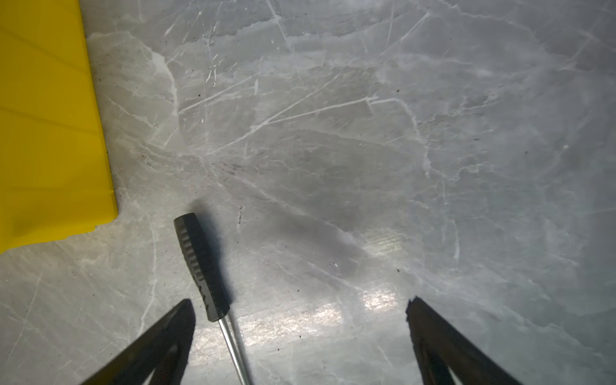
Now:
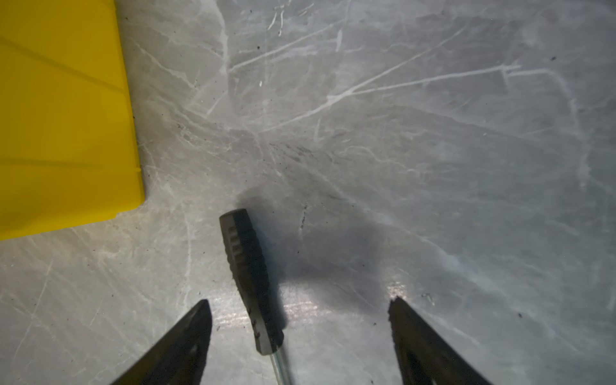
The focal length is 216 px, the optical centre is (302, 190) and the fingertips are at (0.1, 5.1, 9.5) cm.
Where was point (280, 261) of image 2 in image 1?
[225, 251]
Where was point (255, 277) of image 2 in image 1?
[202, 262]
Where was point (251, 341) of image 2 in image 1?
[205, 316]
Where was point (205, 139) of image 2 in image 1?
[163, 164]
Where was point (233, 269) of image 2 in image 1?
[186, 259]
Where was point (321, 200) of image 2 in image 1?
[252, 201]
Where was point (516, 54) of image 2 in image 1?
[374, 89]
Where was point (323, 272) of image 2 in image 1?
[257, 255]
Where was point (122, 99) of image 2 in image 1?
[97, 139]
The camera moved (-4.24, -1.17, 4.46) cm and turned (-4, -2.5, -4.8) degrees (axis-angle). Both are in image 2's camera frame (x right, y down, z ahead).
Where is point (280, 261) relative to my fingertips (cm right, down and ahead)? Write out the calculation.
Match in image 1: (225, 251)
Lens distortion: small
With the camera's turn undone = (225, 251) rotated by (4, 2.5, 4.8) degrees = (233, 228)
Shift in x = 233 − 280 = -47 px
Pixels from centre = 233 − 302 = -69 px
Depth = (focal length × move right − pixels from centre × move ahead) ÷ shift = (216 × (-4.24) − (-69) × 4.46) ÷ (-47) = (-915.84 − (-307.74)) ÷ (-47) = -608.1 ÷ (-47) = 12.9 cm
Right of the camera ≈ -1.4 cm
Down from the camera ≈ 4.0 cm
From the fingertips = (right, down, depth) − fingertips = (-1.4, 4.0, 12.9) − (0.1, 5.1, 9.5) = (-1.5, -1.1, 3.4) cm
Would the fingertips close on that exact spot? no
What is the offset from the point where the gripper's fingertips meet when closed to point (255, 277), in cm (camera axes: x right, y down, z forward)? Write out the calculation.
Match in image 1: (202, 262)
Lens distortion: small
With the camera's turn undone = (202, 262) rotated by (4, 2.5, 4.8) degrees = (210, 237)
Shift in x = 210 − 255 = -45 px
Pixels from centre = 210 − 302 = -92 px
Depth = (focal length × move right − pixels from centre × move ahead) ÷ shift = (216 × (-4.24) − (-92) × 4.46) ÷ (-45) = (-915.84 − (-410.32)) ÷ (-45) = -505.52 ÷ (-45) = 11.2 cm
Right of the camera ≈ -2.4 cm
Down from the camera ≈ 4.2 cm
From the fingertips = (right, down, depth) − fingertips = (-2.4, 4.2, 11.2) − (0.1, 5.1, 9.5) = (-2.5, -0.9, 1.7) cm
Would the fingertips close on that exact spot? no
